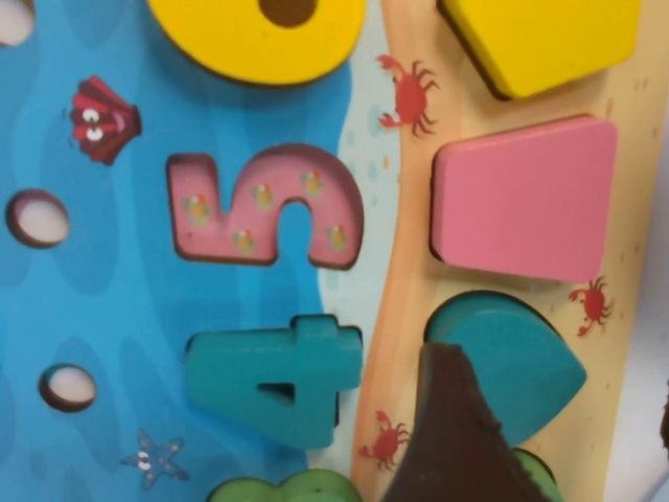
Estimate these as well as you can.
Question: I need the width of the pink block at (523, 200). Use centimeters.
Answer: 3.5 cm.

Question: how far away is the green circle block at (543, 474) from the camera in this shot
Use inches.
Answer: 6.2 in.

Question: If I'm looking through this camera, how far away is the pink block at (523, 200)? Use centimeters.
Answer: 12.8 cm.

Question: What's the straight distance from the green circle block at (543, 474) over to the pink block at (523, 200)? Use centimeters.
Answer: 7.2 cm.

